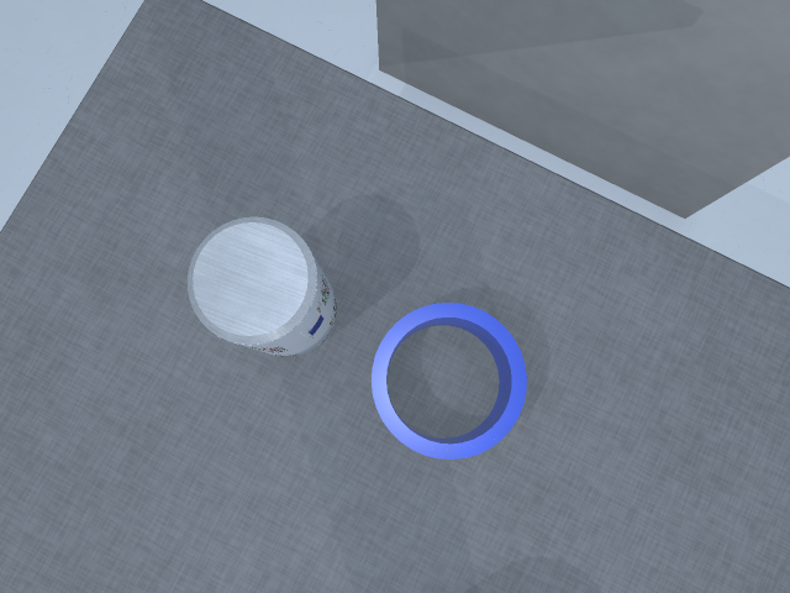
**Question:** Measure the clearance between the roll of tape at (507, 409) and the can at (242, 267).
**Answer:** roughly 0.036 m

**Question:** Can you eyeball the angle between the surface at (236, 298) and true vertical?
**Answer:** roughly 90°

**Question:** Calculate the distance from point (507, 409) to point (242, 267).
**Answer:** roughly 0.178 m

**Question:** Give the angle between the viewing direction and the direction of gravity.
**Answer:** roughly 8°

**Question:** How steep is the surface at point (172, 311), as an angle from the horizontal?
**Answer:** roughly 0°

